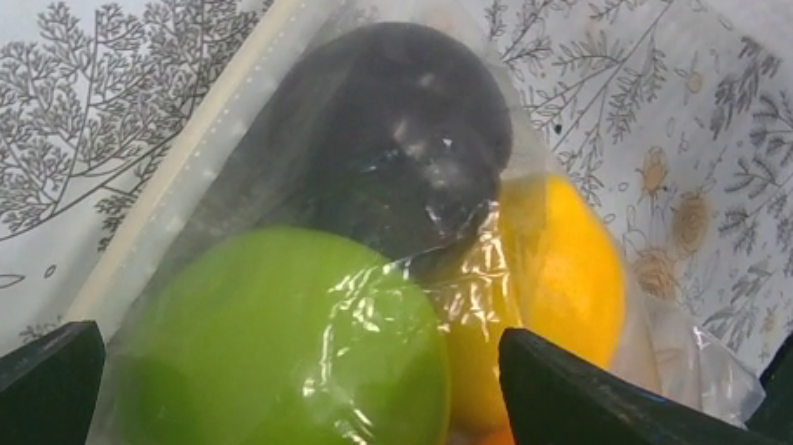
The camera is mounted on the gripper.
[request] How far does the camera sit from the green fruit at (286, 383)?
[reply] 0.14 m
